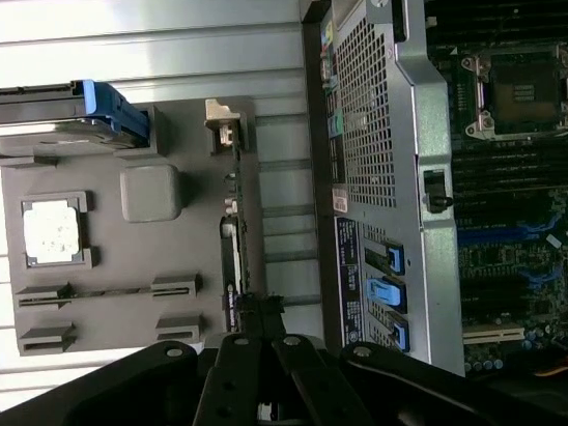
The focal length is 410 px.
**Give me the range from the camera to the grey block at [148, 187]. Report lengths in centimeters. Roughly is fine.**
21 cm

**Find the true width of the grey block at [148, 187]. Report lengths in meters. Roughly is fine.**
0.03 m

